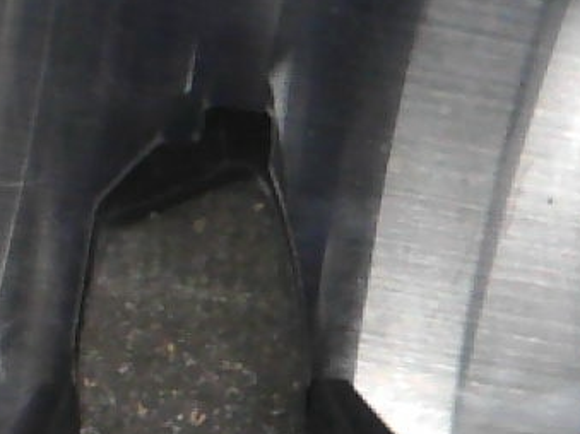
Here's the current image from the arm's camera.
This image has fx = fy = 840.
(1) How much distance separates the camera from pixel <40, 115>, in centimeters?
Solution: 11.6 centimeters
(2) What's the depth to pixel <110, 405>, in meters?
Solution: 0.111 meters
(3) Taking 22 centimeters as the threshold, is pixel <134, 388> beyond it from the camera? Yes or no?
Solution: no
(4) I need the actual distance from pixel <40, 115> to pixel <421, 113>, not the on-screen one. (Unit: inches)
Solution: 2.1 inches
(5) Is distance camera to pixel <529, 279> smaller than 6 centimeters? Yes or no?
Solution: no
